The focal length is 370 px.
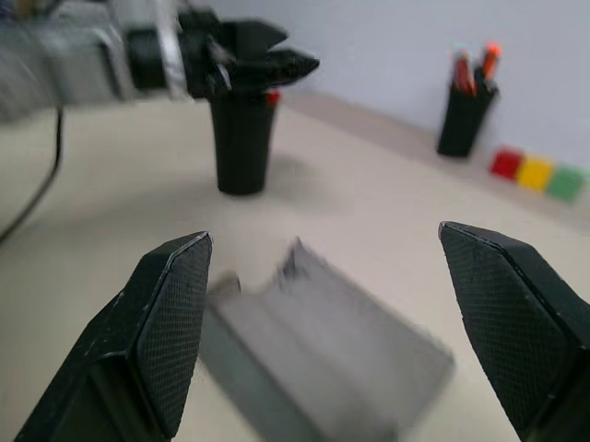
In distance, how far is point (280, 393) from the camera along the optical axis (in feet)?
0.66

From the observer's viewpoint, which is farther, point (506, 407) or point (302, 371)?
point (302, 371)

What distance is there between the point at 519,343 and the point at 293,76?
0.29 meters

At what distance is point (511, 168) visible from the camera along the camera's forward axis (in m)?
0.57

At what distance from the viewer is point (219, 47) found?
0.960 feet

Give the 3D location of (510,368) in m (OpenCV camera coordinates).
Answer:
(0.042, 0.029, 0.071)

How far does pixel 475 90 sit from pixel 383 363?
496 mm

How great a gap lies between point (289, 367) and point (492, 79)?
2.150 feet

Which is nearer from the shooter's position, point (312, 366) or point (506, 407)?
point (506, 407)

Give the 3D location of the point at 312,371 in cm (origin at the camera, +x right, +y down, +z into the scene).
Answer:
(1.4, 10.1, 24.4)

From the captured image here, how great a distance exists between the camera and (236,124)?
382mm

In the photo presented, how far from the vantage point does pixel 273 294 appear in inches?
11.82

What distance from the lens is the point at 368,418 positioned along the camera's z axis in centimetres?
21.8

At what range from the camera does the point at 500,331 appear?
0.242ft

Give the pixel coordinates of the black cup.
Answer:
(242, 138)

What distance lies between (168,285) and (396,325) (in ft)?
0.74

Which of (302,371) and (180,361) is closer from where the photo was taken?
(180,361)

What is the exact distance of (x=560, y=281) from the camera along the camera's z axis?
0.218 ft
